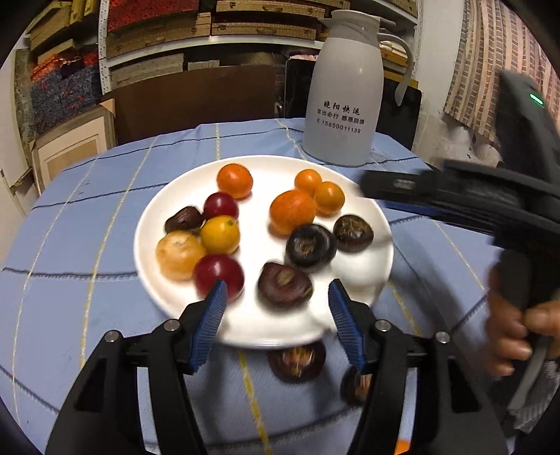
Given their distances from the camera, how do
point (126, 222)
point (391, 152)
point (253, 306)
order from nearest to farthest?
1. point (253, 306)
2. point (126, 222)
3. point (391, 152)

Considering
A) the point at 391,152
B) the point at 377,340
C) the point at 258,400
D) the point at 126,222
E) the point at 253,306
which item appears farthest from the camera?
the point at 391,152

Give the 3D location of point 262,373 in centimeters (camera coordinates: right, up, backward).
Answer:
(-1.0, -10.5, -13.3)

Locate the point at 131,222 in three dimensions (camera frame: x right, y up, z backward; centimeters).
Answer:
(-18.8, 1.0, -23.3)

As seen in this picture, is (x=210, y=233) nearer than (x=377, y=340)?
No

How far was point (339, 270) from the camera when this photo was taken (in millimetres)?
194

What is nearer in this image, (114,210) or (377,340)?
(377,340)

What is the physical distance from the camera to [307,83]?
87.7 centimetres

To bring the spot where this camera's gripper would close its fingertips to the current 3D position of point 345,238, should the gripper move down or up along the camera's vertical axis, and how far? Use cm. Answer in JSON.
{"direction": "up", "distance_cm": 2.7}

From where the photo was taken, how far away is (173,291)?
0.151 meters

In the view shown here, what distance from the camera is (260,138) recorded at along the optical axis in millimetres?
423

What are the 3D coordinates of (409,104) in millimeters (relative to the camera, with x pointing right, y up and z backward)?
(889, 845, -1056)

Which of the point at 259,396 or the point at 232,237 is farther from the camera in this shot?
the point at 232,237

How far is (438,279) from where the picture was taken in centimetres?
19.7

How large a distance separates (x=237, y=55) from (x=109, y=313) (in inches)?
46.28

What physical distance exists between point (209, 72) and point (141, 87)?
1.098 feet

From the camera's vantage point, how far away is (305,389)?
0.125m

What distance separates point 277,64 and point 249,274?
3.743 feet

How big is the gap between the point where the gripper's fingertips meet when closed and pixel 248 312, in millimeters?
47

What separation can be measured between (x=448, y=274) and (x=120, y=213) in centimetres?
44.4

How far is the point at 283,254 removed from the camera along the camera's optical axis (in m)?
0.207

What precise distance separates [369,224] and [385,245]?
4.1 cm

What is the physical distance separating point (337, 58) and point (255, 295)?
356 mm

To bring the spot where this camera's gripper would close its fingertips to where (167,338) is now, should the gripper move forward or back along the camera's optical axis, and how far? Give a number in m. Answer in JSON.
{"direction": "back", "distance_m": 0.064}

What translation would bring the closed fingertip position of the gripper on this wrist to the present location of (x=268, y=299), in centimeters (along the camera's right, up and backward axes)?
(-0.6, -1.5, -1.9)

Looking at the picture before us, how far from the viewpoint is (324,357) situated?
0.426 ft

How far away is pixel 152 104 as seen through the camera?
771mm
